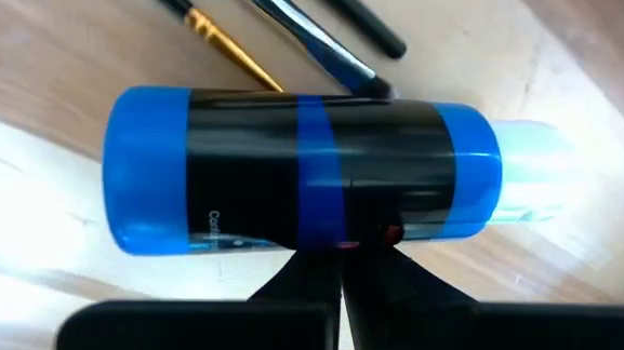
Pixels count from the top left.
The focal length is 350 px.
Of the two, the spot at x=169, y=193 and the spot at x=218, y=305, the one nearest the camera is the spot at x=218, y=305.
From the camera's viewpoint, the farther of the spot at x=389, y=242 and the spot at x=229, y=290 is the spot at x=229, y=290.
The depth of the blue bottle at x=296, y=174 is seven centimetres.
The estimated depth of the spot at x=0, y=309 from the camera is nine centimetres.
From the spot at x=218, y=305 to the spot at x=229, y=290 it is eight centimetres.
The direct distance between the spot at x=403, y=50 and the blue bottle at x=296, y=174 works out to four centimetres.
